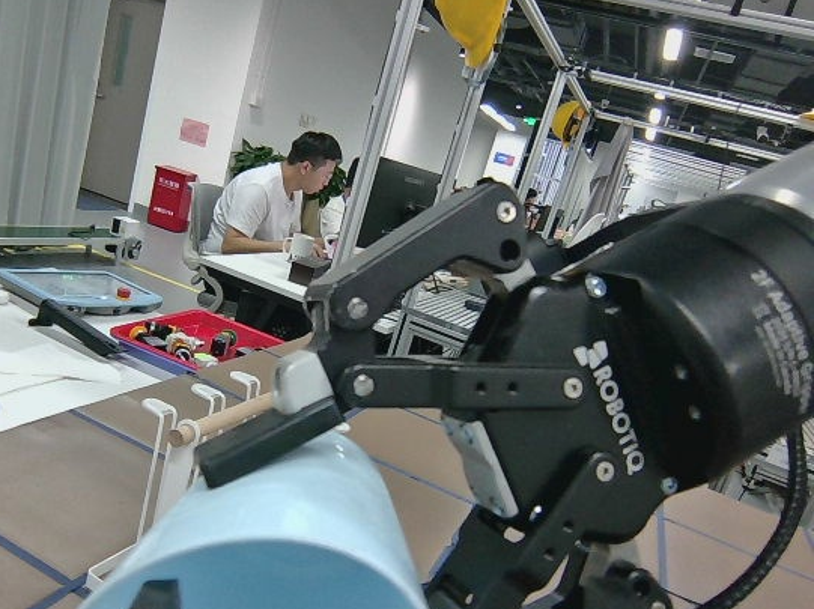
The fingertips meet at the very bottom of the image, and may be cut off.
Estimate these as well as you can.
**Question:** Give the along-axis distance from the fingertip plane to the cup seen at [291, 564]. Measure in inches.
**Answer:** About 0.6in, forward only.

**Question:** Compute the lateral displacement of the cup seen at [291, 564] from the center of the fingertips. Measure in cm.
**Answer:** Maybe 2.4cm to the left.

